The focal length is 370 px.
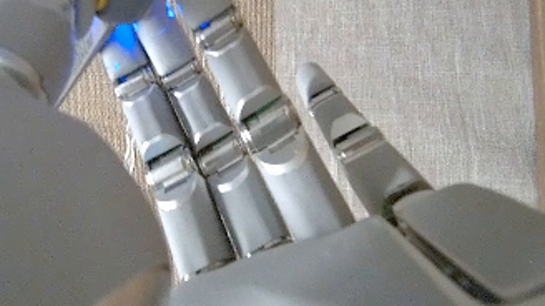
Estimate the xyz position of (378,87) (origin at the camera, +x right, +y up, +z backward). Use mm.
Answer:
(104, 62, -399)

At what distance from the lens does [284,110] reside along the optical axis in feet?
0.378

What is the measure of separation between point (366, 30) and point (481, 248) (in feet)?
1.215

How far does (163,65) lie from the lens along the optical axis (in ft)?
0.403

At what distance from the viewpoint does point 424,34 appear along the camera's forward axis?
40.8cm

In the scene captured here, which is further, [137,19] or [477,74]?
[477,74]

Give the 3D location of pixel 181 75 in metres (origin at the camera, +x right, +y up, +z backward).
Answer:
(-0.031, 0.024, -0.123)

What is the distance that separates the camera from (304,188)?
0.111 metres

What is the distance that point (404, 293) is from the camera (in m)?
0.066

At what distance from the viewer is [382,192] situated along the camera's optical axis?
0.118m

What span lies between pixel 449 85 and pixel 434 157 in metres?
0.069

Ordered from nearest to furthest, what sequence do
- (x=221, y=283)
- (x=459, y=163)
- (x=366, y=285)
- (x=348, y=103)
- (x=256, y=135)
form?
(x=366, y=285)
(x=221, y=283)
(x=256, y=135)
(x=348, y=103)
(x=459, y=163)

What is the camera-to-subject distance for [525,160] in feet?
1.280

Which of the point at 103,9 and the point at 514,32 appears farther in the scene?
the point at 514,32

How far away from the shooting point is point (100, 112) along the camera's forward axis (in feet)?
1.288

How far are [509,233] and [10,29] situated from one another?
0.101 metres

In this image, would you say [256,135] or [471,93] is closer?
[256,135]

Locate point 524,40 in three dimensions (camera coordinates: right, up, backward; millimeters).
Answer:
(245, 103, -408)

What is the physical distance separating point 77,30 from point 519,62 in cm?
42.9

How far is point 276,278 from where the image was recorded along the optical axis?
0.278 feet

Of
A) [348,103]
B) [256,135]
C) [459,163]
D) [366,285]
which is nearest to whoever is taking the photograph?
[366,285]
